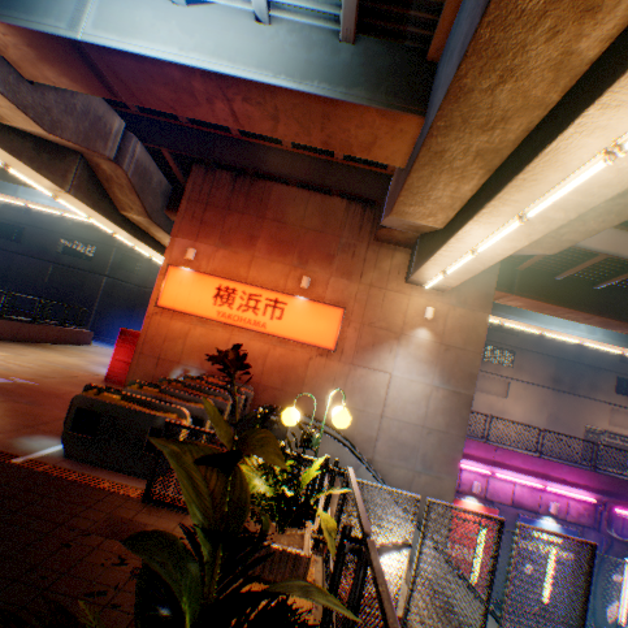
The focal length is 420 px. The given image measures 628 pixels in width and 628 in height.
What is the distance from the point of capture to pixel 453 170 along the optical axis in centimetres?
799

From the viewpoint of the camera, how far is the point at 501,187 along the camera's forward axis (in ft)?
23.0

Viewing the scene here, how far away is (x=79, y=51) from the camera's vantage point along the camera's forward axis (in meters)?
8.67

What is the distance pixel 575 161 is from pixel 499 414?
37.8 meters

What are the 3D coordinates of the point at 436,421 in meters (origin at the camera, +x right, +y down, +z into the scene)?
(4.34, 3.80, 14.80)

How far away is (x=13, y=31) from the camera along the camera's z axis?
8581 millimetres

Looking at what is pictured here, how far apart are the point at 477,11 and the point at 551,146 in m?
1.97

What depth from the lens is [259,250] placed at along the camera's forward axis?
1561cm

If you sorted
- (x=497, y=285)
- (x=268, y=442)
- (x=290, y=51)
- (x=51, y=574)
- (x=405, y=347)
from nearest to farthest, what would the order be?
(x=268, y=442) < (x=51, y=574) < (x=290, y=51) < (x=405, y=347) < (x=497, y=285)

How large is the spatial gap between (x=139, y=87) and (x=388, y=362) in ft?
36.6

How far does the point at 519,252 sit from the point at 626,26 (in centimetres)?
862

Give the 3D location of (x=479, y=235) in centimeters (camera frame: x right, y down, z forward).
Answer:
(370, -176, 923)

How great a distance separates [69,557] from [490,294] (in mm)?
14507

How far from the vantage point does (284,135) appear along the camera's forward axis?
32.7ft

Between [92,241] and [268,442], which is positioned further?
[92,241]

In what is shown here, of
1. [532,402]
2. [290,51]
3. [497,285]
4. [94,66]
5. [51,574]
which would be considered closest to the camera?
[51,574]

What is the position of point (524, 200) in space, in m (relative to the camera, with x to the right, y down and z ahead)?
(3.69, -1.99, 7.18)

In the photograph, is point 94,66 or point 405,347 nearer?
point 94,66

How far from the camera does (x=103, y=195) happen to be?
16.9m

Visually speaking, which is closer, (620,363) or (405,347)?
(405,347)

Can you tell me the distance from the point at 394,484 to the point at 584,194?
11338mm

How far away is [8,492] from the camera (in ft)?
18.1

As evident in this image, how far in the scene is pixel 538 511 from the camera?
1842 centimetres
